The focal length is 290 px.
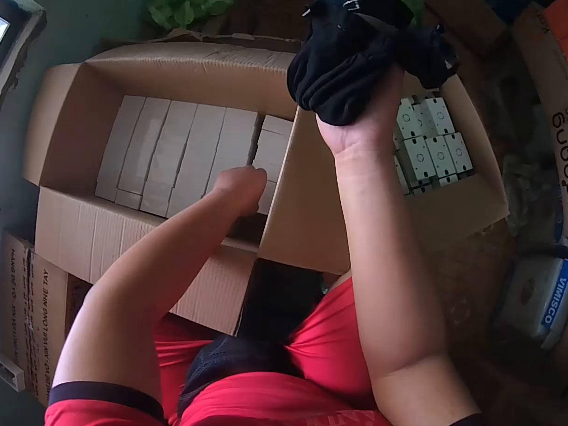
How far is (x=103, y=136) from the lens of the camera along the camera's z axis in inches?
23.81

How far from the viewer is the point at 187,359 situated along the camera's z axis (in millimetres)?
490

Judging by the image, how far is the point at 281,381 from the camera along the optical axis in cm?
34.9

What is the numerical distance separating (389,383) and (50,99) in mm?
799

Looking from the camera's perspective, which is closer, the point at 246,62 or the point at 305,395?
the point at 305,395

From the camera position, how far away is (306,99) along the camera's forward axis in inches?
10.06

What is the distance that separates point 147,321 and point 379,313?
0.788ft

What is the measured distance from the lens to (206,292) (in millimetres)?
426

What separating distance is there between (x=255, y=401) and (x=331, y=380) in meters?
0.119

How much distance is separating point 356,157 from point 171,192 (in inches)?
18.59

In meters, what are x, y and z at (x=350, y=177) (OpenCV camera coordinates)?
(0.065, -0.035, 0.272)

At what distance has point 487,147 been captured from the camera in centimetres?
56.4

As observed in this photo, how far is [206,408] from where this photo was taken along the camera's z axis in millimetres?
318

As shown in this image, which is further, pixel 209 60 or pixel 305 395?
pixel 209 60

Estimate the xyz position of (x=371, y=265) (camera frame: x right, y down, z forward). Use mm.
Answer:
(88, 51, 270)

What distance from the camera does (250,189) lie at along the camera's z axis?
0.483 meters

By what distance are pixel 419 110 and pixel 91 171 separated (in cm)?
89.0

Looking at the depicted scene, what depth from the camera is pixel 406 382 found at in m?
0.247

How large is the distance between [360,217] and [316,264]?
0.532 ft

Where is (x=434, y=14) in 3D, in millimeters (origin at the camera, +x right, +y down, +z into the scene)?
(793, -992, 1025)
